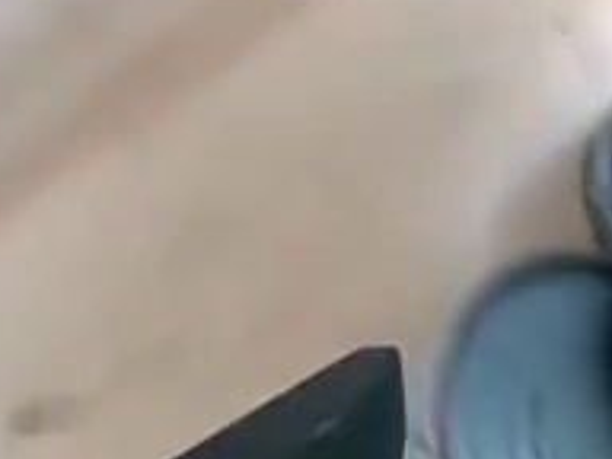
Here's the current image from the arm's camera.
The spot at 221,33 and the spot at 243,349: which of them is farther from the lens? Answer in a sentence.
In this photo, of the spot at 221,33 and the spot at 243,349, the more distant one is the spot at 221,33.
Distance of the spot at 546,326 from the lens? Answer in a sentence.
The camera sees the spot at 546,326 at a depth of 7.8 in.
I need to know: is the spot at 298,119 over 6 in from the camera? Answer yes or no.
yes
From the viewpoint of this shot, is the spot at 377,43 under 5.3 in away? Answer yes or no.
no
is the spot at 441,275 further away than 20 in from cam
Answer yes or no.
no
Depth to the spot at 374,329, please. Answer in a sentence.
The spot at 374,329 has a depth from the camera of 8.6 in.
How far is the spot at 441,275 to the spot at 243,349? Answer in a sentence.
Measured point to point, the spot at 441,275 and the spot at 243,349 are 2.1 in apart.
